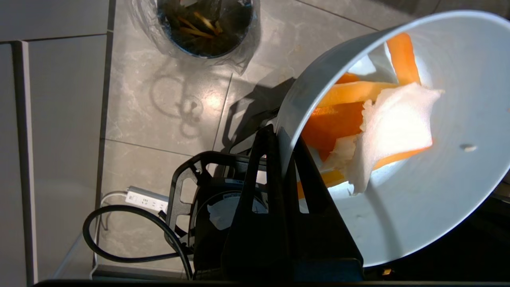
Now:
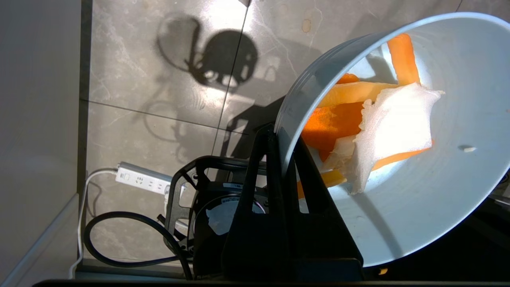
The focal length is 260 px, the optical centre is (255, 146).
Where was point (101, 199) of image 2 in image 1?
[112, 216]
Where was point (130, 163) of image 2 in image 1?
[138, 187]
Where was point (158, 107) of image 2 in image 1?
[161, 143]
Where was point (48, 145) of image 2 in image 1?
[77, 182]
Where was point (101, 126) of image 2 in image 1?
[114, 158]
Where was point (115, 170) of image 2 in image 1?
[125, 192]
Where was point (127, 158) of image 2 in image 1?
[135, 183]
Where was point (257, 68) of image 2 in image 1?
[242, 112]
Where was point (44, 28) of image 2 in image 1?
[80, 103]
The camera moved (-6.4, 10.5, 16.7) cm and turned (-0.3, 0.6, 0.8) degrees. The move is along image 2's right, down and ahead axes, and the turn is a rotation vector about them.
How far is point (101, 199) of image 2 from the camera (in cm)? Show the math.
Match in image 1: (112, 216)
Lens distortion: small
With the camera's turn undone = (112, 216) rotated by (0.3, -0.6, -0.8) degrees = (110, 217)
Disparity in y = 217 − 199 = 18 px
Pixels from centre = 217 − 146 = 71 px
Depth = (focal length × move down − pixels from centre × move ahead) / disparity = (260 × 10.5 − 71 × 16.7) / 18 = (2730 − 1185.7) / 18 = 1544.3 / 18 = 85.8 cm
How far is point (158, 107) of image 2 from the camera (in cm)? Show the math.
Match in image 1: (161, 143)
Lens distortion: small
With the camera's turn undone = (161, 143) rotated by (0.3, -0.6, -0.8) degrees = (158, 143)
Disparity in y = 143 − 107 = 36 px
Pixels from centre = 143 − 146 = -3 px
Depth = (focal length × move down − pixels from centre × move ahead) / disparity = (260 × 10.5 − (-3) × 16.7) / 36 = (2730 − (-50.1)) / 36 = 2780.1 / 36 = 77.2 cm
